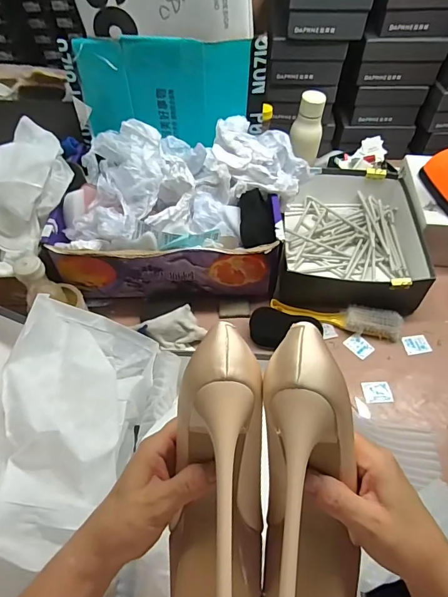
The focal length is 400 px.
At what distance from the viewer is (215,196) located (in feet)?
2.392

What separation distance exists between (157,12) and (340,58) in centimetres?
41.8

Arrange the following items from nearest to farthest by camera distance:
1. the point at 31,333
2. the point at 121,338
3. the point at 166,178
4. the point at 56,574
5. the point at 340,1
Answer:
the point at 56,574 → the point at 31,333 → the point at 121,338 → the point at 166,178 → the point at 340,1

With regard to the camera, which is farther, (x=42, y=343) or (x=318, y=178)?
(x=318, y=178)

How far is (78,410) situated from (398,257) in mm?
659

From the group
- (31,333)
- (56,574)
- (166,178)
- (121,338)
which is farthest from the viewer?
(166,178)

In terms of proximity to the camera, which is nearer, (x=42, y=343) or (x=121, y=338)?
(x=42, y=343)

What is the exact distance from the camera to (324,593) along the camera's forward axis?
292mm

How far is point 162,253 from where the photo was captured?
655mm

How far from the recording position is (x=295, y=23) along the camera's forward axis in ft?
2.626

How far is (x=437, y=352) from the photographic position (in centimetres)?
69.6

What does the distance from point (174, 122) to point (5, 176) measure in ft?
1.106

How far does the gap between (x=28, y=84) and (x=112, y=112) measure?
0.200 meters

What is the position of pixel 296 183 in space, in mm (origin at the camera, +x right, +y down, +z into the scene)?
(131, -208, 722)

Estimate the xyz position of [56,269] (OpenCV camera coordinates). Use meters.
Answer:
(-0.292, -0.051, 0.694)

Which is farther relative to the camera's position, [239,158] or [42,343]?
[239,158]

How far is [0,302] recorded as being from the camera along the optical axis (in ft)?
2.357

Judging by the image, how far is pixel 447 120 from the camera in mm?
927

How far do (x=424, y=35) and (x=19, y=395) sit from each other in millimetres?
997

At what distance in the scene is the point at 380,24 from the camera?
2.652 feet

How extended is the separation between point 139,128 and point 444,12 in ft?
2.170

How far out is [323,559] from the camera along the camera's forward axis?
0.985 ft

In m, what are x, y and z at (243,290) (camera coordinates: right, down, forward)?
(0.037, -0.016, 0.740)
